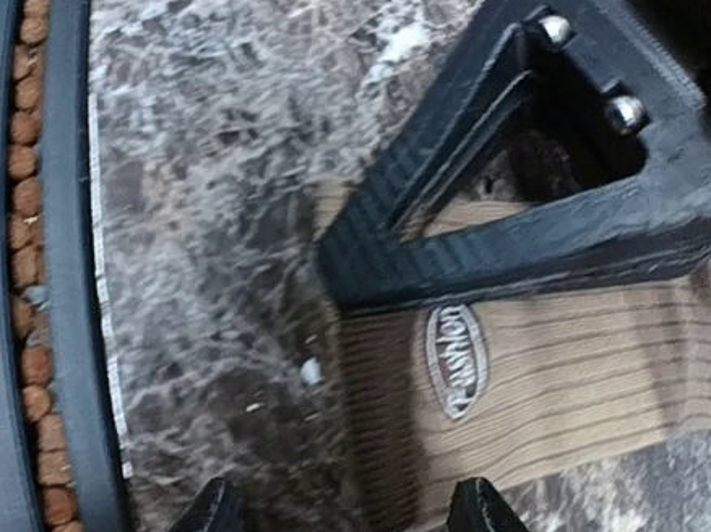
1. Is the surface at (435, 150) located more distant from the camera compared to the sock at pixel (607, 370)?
no
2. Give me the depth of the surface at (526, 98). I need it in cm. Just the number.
11.2
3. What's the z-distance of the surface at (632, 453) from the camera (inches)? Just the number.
5.7
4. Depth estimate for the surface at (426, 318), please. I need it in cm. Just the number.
12.5
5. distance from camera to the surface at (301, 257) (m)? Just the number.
0.120
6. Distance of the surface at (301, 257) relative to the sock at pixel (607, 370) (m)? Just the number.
0.092
